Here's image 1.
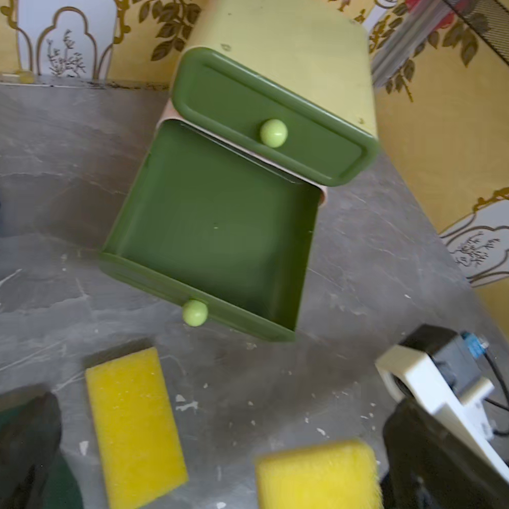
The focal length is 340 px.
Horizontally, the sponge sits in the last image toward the left.
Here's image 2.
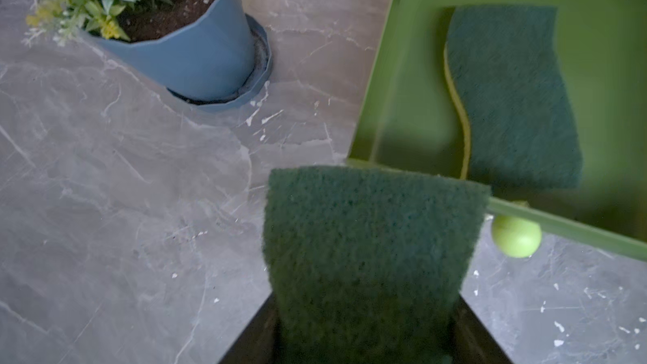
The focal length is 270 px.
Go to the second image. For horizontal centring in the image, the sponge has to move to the left.
